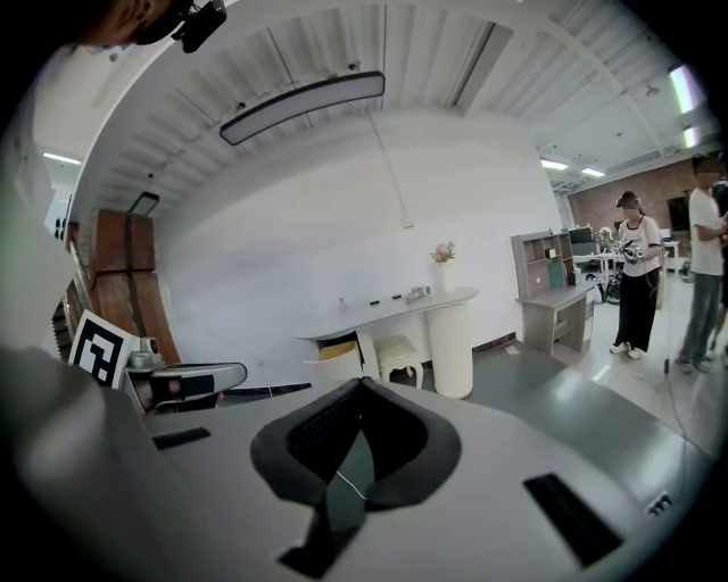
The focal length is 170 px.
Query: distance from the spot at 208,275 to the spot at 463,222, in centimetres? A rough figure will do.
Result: 256
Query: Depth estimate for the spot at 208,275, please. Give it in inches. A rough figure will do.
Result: 58
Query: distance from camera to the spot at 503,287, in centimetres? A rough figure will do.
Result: 134
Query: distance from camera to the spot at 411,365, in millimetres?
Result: 1075
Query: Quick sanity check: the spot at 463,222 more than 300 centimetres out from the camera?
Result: No
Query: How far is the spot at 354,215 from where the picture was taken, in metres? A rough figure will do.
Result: 1.35
